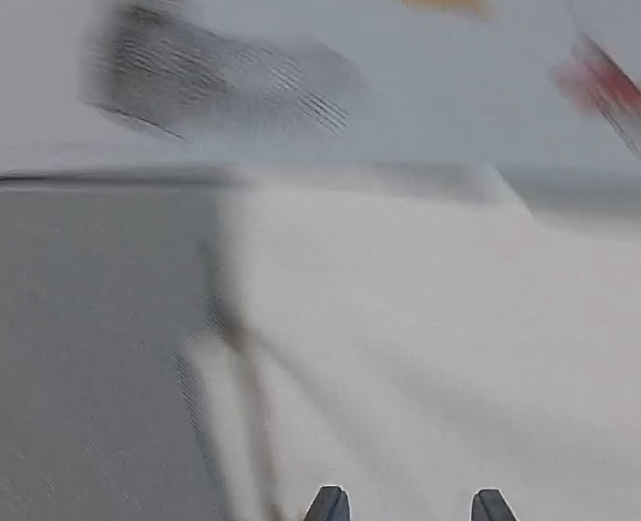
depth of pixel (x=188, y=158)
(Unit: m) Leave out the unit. 0.277
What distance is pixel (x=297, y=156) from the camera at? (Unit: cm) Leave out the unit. 28.7
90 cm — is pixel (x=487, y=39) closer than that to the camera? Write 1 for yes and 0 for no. 1
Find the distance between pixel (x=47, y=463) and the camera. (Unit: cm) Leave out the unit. 20.4
